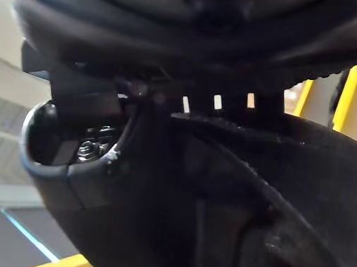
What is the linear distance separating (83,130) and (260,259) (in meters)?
0.069

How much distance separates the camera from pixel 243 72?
6.1cm

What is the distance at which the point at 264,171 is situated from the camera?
65 mm

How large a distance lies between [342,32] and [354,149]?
3.5 cm

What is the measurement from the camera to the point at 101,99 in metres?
0.066

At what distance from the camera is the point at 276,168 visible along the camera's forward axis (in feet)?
0.211

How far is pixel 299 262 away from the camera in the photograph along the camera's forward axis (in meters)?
0.057

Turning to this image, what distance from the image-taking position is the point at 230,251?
0.073 m

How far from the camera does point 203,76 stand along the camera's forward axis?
0.063 metres

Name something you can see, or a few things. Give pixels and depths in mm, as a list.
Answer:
- dark housing (319,192): 57 mm

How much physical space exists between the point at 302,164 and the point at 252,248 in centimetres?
3.2

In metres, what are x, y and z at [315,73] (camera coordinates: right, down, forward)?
(0.043, -0.019, 0.064)

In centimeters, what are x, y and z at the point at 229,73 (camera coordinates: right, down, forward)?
(1.5, -1.8, 6.2)

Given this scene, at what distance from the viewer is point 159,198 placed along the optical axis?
68 mm
